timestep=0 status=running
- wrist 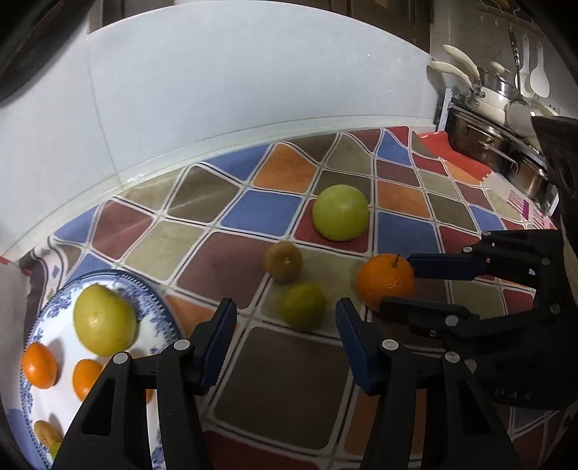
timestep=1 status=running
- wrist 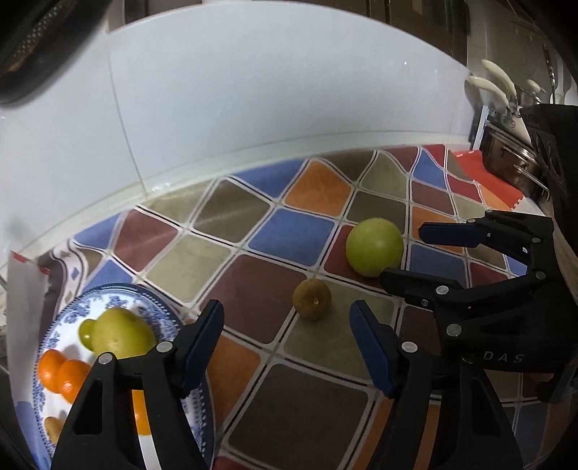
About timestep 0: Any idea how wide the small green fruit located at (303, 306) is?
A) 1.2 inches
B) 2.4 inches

A

